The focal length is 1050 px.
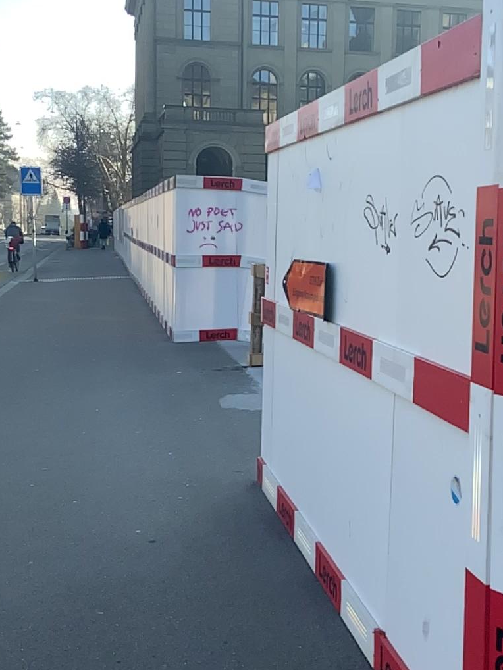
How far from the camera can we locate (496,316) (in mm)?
2533

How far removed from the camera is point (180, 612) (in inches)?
164

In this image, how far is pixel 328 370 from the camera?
4.38 m

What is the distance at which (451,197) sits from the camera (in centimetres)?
296

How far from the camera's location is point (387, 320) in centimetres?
353

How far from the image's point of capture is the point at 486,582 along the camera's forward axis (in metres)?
2.58

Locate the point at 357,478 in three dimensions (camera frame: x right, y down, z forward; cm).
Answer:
(40, 54, 391)

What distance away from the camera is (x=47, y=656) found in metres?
3.74

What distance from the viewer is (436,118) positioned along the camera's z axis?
121 inches

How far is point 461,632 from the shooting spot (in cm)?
266
